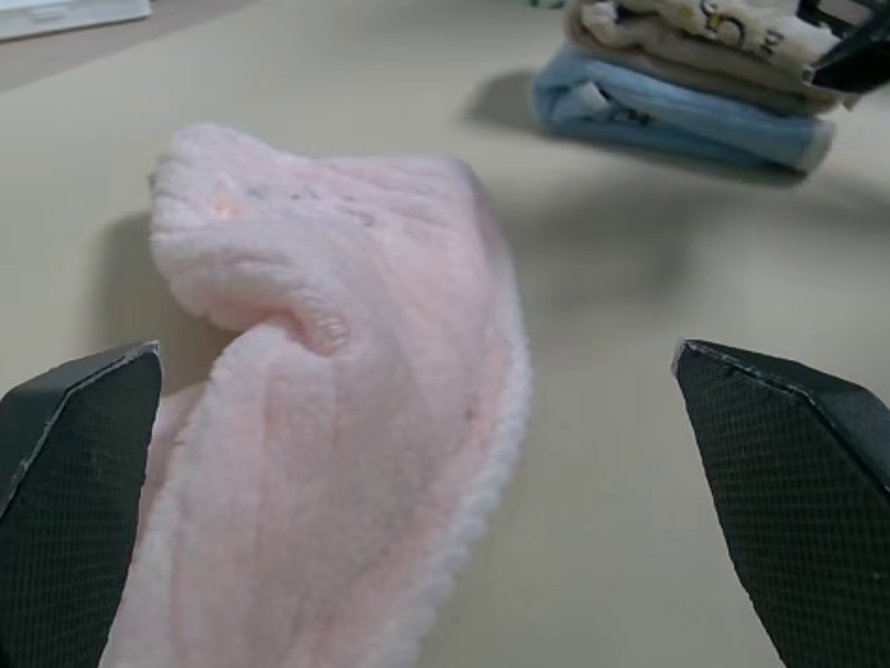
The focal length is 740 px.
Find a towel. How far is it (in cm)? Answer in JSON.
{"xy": [590, 98], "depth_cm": 41.3}
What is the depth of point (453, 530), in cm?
17.8
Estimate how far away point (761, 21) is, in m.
0.38
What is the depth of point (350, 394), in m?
0.17
